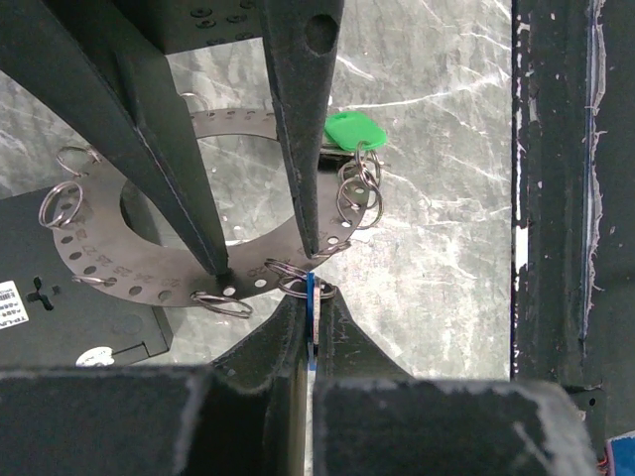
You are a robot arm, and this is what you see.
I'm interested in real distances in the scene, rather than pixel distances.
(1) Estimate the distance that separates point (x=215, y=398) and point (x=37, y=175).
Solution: Close to 9.7 inches.
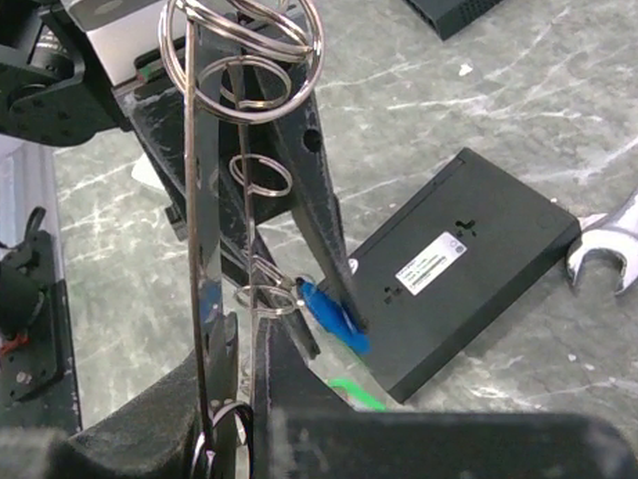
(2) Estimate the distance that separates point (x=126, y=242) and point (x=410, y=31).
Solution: Close to 13.4 inches.
